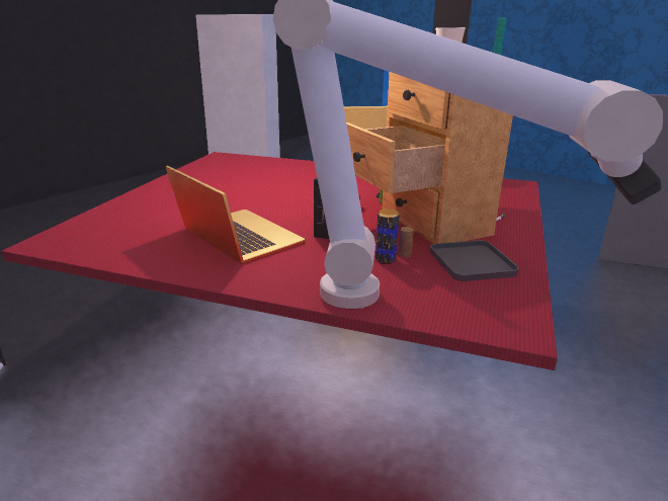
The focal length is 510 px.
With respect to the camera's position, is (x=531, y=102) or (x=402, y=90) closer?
(x=531, y=102)

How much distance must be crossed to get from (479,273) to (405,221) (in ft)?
1.132

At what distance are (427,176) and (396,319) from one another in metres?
0.435

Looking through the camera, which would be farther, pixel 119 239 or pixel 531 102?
pixel 119 239

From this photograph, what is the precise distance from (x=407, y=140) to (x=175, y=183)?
26.95 inches

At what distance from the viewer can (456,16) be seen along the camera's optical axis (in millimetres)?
2442

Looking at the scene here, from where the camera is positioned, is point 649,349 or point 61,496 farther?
point 649,349

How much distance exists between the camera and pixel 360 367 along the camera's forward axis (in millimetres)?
2083

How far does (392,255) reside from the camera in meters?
1.293

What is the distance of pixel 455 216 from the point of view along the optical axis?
1391 mm

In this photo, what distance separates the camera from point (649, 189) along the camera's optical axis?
87.4cm

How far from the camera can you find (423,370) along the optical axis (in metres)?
2.075

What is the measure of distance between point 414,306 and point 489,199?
18.44 inches

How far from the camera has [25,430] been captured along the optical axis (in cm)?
172.7

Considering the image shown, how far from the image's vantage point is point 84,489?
152.2cm

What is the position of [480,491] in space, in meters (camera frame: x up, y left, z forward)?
(-0.726, -0.440, 1.565)

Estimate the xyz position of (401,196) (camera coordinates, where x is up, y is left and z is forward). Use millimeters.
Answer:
(158, -198, 1510)

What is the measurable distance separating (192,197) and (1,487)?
109.4 cm

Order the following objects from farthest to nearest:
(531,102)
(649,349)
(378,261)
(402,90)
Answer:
(649,349), (402,90), (378,261), (531,102)

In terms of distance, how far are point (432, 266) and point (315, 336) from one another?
1089 mm

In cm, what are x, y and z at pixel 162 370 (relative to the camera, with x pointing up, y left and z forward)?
(-48.8, 69.5, 203.5)

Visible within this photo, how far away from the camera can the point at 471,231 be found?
143.8 centimetres

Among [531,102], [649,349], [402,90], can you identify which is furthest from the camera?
[649,349]
